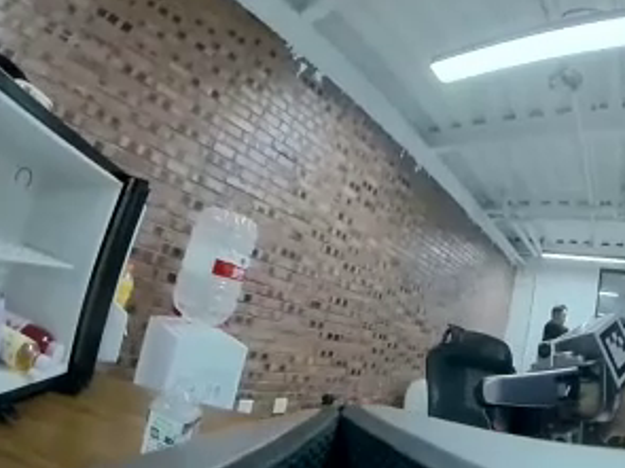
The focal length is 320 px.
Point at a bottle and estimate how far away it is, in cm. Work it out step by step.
Position in the image: (221, 248)
Endpoints: (185, 258), (244, 276)
Apparent size = sqrt((244 - 185)^2 + (276 - 258)^2) = 62 px
Physical size: about 23.5 cm
Depth = focal length * physical size / apparent size = 320 * 23.5 / 62 = 121.3 cm
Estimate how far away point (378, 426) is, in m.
0.091
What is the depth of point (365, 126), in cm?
226.8
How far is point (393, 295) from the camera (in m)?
2.638
